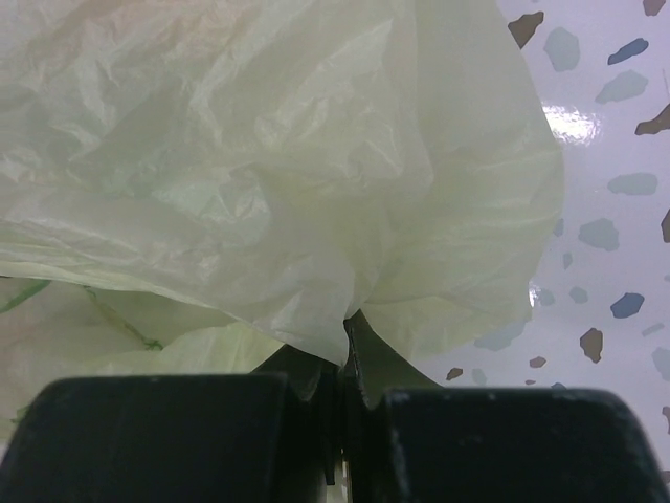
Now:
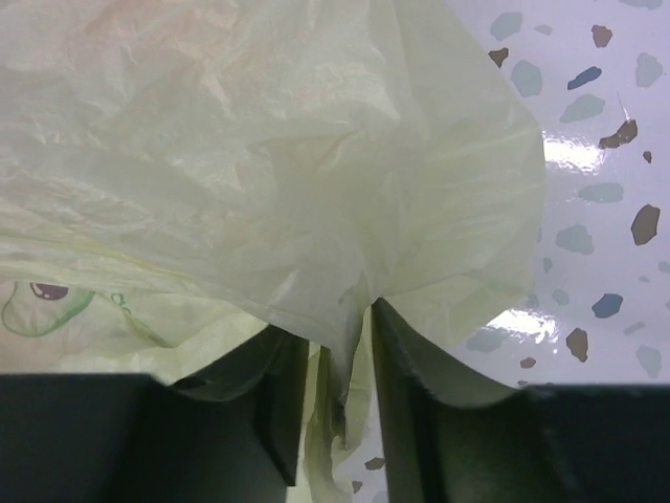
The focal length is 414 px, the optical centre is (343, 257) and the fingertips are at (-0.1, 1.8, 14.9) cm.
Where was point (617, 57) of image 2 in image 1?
[667, 28]
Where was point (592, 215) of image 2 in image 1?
[620, 208]
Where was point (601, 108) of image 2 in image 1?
[643, 88]
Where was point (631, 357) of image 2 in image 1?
[647, 359]
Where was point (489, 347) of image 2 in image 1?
[498, 345]
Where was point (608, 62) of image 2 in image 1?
[657, 33]
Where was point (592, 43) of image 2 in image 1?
[641, 10]
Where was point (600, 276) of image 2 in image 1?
[623, 274]
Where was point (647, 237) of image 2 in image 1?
out of view
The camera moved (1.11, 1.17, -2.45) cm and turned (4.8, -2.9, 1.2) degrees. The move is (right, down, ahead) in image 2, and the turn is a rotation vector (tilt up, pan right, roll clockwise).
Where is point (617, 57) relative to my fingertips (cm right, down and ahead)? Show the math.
Match in image 1: (667, 28)
Lens distortion: small
With the camera's turn undone = (667, 28) rotated by (-4.8, 2.9, -1.2) degrees = (683, 56)
Disparity in x = 683 - 617 = 66 px
Pixels from centre = 683 - 343 = 340 px
Depth = (focal length * move right - pixels from centre * move ahead) / disparity = (414 * 1.11 - 340 * (-2.45)) / 66 = (459.54 - (-833)) / 66 = 1292.54 / 66 = 19.6 cm
Right of the camera: about 13.2 cm
Down from the camera: about -9.6 cm
From the fingertips = (right, down, depth) - fingertips = (13.2, -9.6, 19.6) - (-0.1, 1.8, 14.9) = (13.3, -11.4, 4.7) cm
Would closing now pinch that exact spot? no
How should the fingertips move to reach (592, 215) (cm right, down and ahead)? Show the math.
Match in image 1: (620, 208)
Lens distortion: small
With the camera's turn undone = (620, 208) rotated by (-4.8, 2.9, -1.2) degrees = (649, 236)
Disparity in x = 649 - 592 = 57 px
Pixels from centre = 649 - 343 = 306 px
Depth = (focal length * move right - pixels from centre * move ahead) / disparity = (414 * 1.11 - 306 * (-2.45)) / 57 = (459.54 - (-749.7)) / 57 = 1209.24 / 57 = 21.2 cm
Right of the camera: about 12.9 cm
Down from the camera: about -2.2 cm
From the fingertips = (right, down, depth) - fingertips = (12.9, -2.2, 21.2) - (-0.1, 1.8, 14.9) = (13.0, -4.0, 6.3) cm
Would closing now pinch that exact spot? no
